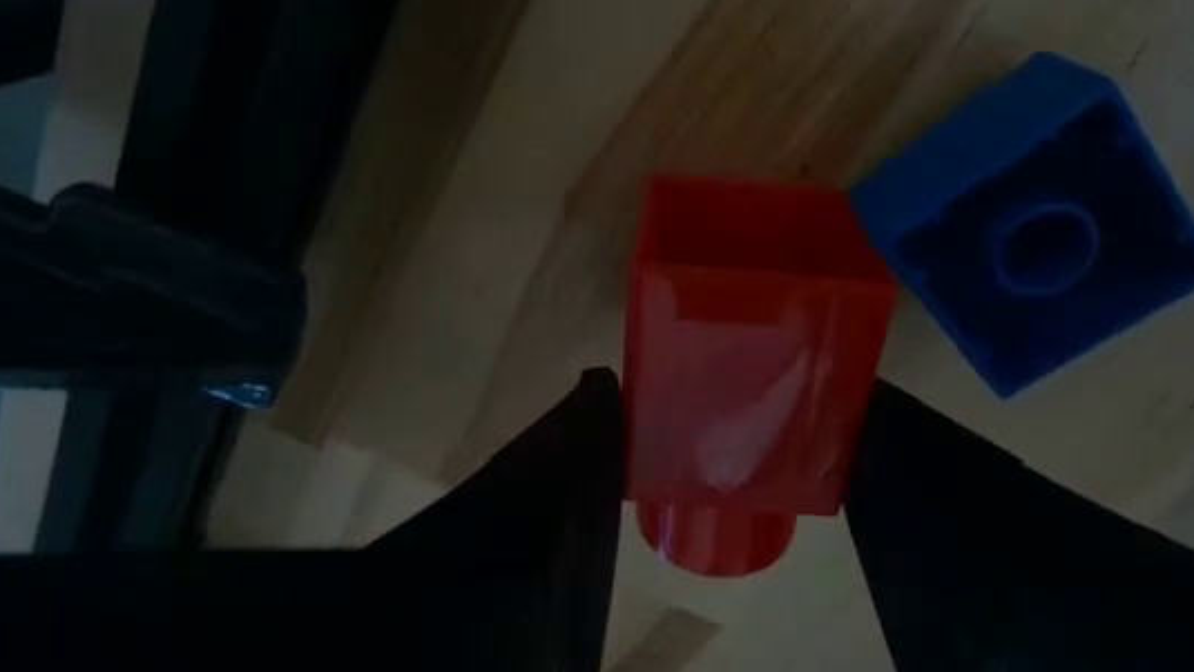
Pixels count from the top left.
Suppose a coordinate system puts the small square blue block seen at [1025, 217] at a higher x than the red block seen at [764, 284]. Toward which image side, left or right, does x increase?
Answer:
Right
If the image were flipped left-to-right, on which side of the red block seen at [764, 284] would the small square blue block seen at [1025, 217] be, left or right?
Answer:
Left
